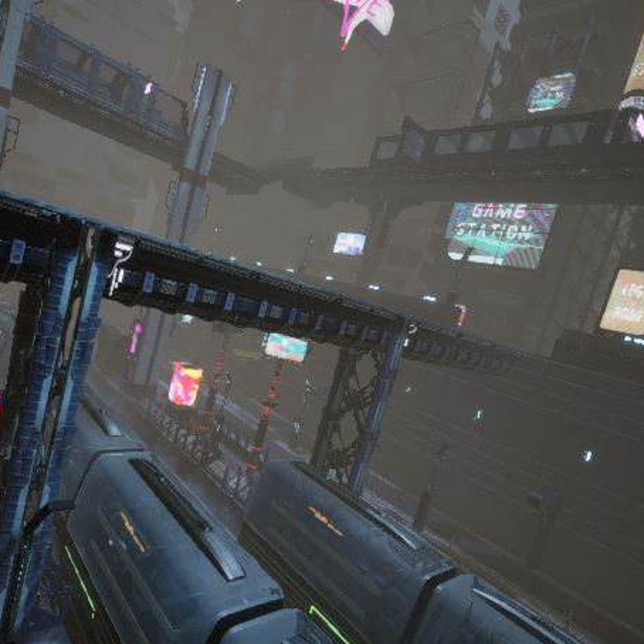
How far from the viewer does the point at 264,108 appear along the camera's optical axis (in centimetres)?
7618

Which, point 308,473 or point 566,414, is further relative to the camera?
point 566,414

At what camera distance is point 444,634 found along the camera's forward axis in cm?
1375

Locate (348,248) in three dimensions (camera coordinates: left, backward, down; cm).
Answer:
(-328, -6244, -968)

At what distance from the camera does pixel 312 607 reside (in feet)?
49.6

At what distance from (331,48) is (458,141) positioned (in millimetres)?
47607

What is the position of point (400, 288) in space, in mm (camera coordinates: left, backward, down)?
(-9203, -55550, -3825)

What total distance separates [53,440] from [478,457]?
26.2 meters

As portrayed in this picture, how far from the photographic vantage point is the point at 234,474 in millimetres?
25762

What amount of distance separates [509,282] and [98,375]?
126 feet

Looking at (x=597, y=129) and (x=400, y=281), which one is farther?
(x=400, y=281)

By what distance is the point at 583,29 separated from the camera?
43075mm

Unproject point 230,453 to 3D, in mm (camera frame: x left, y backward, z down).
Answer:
(6460, -30743, 9195)

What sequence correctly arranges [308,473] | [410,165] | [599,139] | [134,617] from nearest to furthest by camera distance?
[134,617]
[308,473]
[599,139]
[410,165]

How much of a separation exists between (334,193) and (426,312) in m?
19.9

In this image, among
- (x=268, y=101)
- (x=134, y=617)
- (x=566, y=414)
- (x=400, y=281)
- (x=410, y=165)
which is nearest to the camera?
(x=134, y=617)

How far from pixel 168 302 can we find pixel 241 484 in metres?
15.4

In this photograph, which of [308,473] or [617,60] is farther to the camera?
[617,60]

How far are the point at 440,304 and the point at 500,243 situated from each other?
12.0 metres

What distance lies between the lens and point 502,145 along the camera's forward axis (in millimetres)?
33677

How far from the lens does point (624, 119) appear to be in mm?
28656

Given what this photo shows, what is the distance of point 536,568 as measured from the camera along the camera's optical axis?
2641 centimetres

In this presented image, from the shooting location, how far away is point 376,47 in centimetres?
6311
